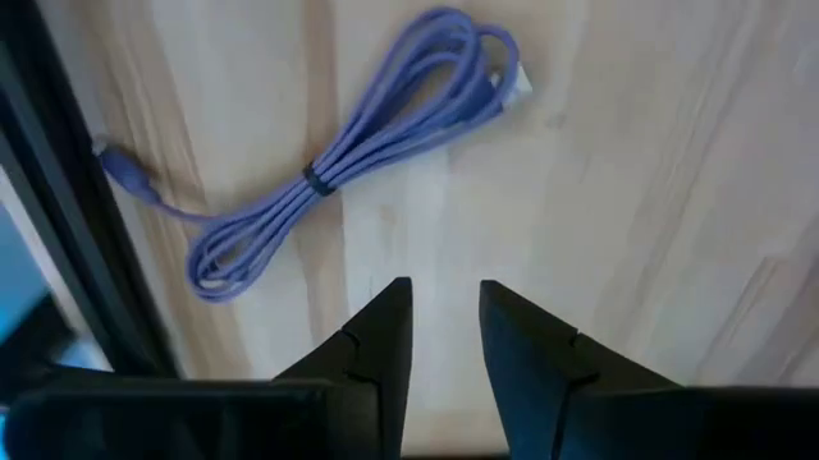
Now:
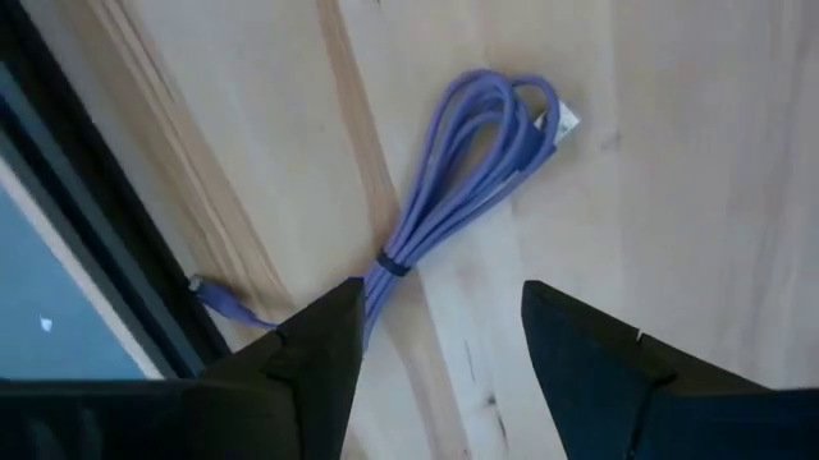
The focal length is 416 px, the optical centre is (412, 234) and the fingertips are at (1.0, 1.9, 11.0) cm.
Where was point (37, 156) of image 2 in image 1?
out of view
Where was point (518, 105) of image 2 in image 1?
[479, 54]
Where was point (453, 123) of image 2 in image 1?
[411, 54]
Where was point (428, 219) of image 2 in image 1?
[363, 144]
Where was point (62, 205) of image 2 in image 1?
out of view
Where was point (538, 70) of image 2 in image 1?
[506, 25]
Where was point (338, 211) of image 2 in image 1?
[273, 111]
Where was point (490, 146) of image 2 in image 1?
[441, 87]
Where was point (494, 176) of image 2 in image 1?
[438, 119]
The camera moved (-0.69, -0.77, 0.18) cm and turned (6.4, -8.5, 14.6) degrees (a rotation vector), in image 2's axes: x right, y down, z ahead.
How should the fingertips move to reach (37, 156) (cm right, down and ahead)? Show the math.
In image 1: out of view, so can't triangulate
Depth by eye ≈ 13.7 cm
Right of the camera ≈ -12.5 cm
Down from the camera ≈ -2.6 cm
From the fingertips = (right, down, depth) - fingertips = (-12.5, -2.6, 13.7) - (1.0, 1.9, 11.0) = (-13.5, -4.5, 2.7) cm
Between the fingers? no
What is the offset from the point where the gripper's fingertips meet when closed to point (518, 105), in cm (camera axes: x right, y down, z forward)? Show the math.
In image 1: (479, 54)
Lens distortion: small
With the camera's turn undone = (479, 54) rotated by (-6.4, 8.5, -14.6) degrees = (498, 84)
Disparity in y = 84 - 105 = -21 px
Pixels from centre = 84 - 234 = -150 px
Depth = (focal length * move down - pixels from centre * move ahead) / disparity = (416 * (-0.77) - (-150) * 0.18) / (-21) = (-320.32 - (-27)) / (-21) = -293.32 / (-21) = 14.0 cm
Right of the camera = (x - centre x) * depth / focal length = (518 - 412) * 14.0 / 416 = 3.6 cm
Down from the camera = (y - centre y) * depth / focal length = (105 - 234) * 14.0 / 416 = -4.3 cm
From the fingertips = (right, down, depth) - fingertips = (3.6, -4.3, 14.0) - (1.0, 1.9, 11.0) = (2.6, -6.2, 3.0) cm
Between the fingers? no
